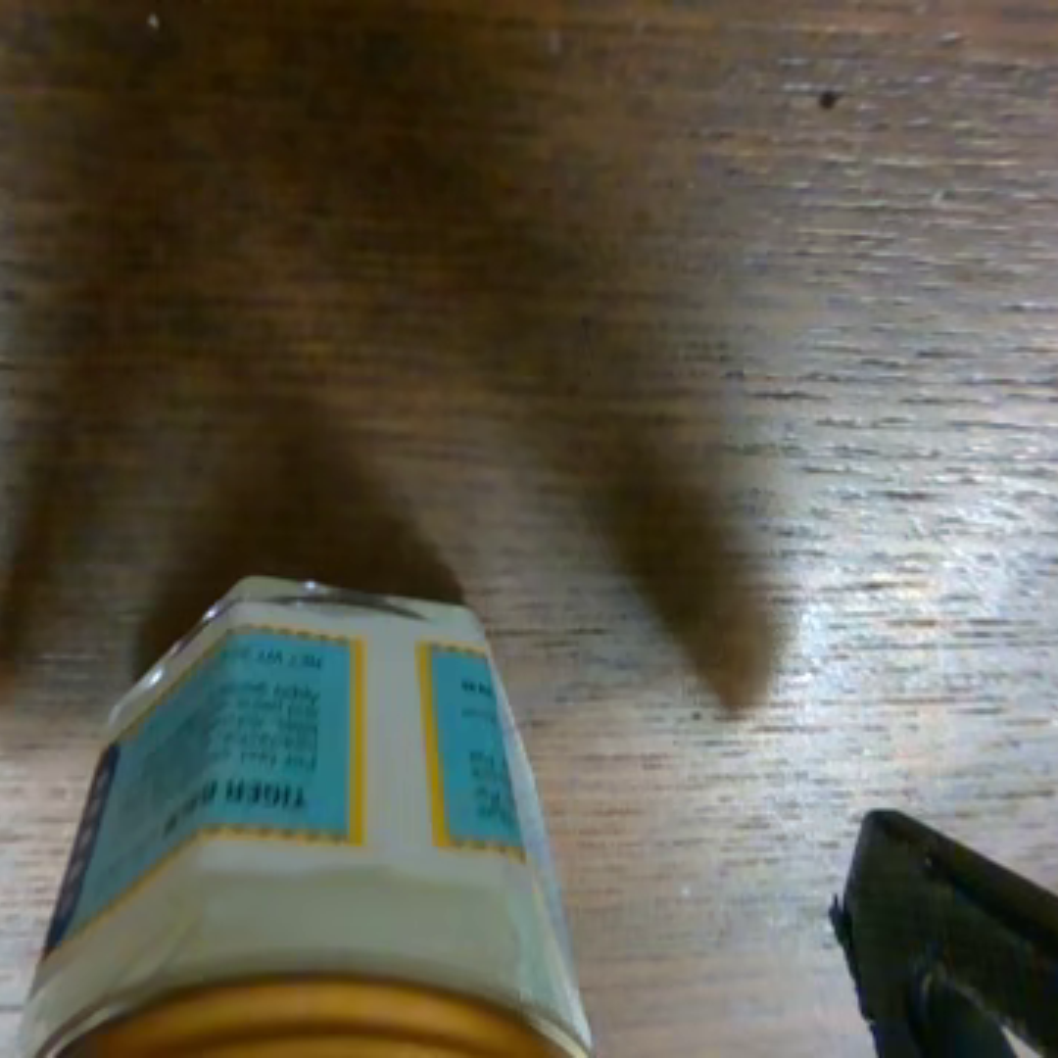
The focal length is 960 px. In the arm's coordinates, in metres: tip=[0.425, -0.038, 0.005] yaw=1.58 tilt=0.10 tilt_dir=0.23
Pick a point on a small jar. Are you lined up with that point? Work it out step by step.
Small jar: at (310, 847)
Where the gripper would land: (382, 765)
Error right in the image ≈ -0.005 m
Error up in the image ≈ 0.027 m, ignoring height (the point only appears below the landing spot because of the viewpoint)
Image right, in the arm's axes = (cos(yaw), sin(yaw)) = (cos(1.58), sin(1.58)) = (-0.009, 1.000)
Image up, in the arm's axes = (-sin(yaw), cos(yaw)) = (-1.000, -0.009)
Move = error right × image right + error up × image up = -0.005 × (-0.009, 1.000) + 0.027 × (-1.000, -0.009) = (-0.027, -0.005) m
New position = tip + move = (0.425, -0.038) + (-0.027, -0.005) = (0.398, -0.043) m
Length of the move = √((-0.027)² + (-0.005)²) = 0.027 m
Lined up (within 0.02 m)? 0.027 ≥ 0.02, so no
